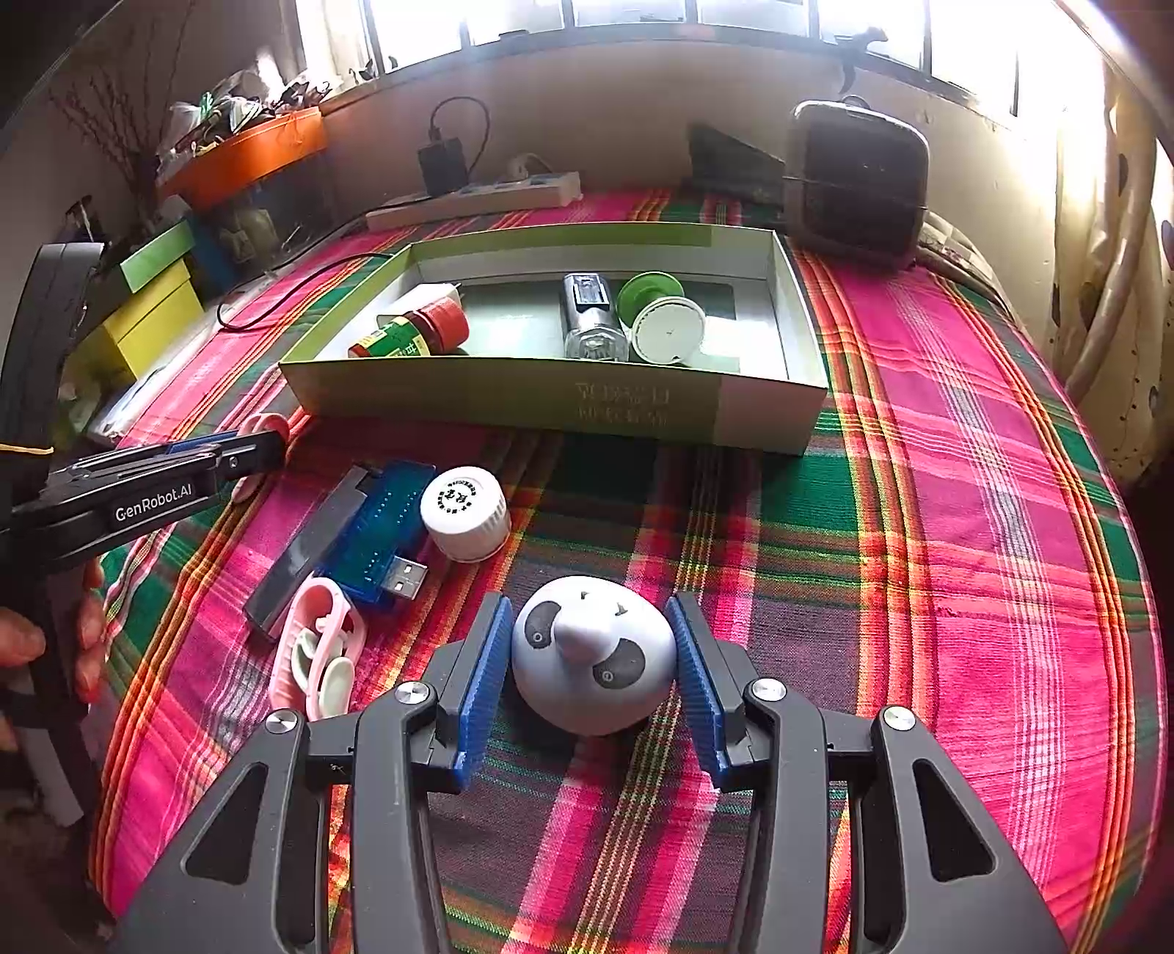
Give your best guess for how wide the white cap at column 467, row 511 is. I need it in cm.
2.6 centimeters

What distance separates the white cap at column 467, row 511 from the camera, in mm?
135 millimeters

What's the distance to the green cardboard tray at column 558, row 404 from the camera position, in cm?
16.8 centimeters

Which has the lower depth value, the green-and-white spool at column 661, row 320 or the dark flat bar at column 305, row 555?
the dark flat bar

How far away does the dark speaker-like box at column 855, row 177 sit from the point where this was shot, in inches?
9.0 inches

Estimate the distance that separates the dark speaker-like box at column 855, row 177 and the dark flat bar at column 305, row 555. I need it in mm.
406 millimeters

